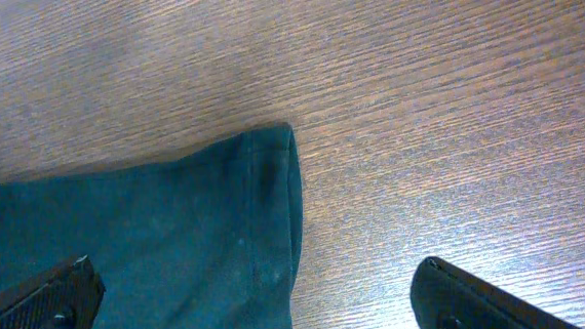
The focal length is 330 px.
The gripper's remaining advance to be level with the cloth at column 183, row 225 is 9.2 cm.
To center on the cloth at column 183, row 225, the arm must translate left.
